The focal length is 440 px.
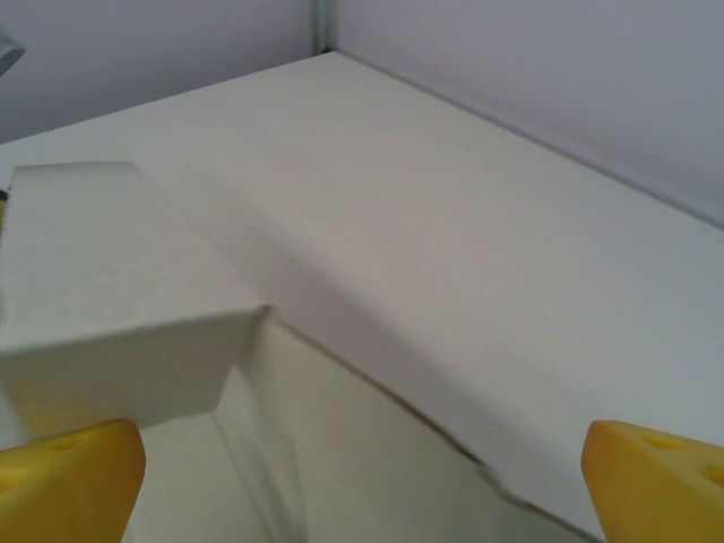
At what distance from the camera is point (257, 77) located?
0.633 m

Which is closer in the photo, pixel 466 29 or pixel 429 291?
pixel 429 291

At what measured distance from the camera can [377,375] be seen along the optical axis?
303mm

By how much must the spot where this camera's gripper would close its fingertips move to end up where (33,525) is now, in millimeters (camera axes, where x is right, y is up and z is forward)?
(-49, -1, -30)

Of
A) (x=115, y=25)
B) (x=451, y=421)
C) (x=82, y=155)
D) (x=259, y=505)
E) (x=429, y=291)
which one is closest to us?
(x=259, y=505)

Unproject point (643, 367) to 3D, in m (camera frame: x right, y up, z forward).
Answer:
(0.202, -0.070, 0.317)

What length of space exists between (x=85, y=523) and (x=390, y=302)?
28.3 cm

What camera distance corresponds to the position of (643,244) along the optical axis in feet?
1.350

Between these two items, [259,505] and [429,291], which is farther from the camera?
[429,291]

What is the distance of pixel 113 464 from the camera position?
0.270ft

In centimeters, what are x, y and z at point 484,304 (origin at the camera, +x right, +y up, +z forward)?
(9.6, -2.7, 35.2)

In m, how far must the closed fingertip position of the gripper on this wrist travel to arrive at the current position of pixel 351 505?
0.095

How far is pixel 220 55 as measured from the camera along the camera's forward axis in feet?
2.176

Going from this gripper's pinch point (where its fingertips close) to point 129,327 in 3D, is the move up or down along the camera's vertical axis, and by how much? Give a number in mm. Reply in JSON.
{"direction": "up", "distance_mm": 24}

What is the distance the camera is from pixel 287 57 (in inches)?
28.98

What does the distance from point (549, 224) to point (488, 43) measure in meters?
0.303

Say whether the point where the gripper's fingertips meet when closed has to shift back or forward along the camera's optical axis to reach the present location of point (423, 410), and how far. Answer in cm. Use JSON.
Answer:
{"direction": "forward", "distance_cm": 19.2}

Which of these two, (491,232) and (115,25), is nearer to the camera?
(491,232)

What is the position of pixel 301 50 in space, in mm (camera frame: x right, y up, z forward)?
(-106, 374, 745)

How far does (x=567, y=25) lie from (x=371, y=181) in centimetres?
30.9

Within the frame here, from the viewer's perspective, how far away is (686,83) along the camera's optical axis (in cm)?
46.2

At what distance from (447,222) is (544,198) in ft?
0.385

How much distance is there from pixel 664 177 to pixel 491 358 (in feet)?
1.148

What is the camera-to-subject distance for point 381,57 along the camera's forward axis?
2.348 feet

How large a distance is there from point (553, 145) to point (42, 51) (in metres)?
0.638

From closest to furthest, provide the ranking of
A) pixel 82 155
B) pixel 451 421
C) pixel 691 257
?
pixel 451 421 < pixel 691 257 < pixel 82 155

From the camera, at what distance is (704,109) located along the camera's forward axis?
1.502 feet
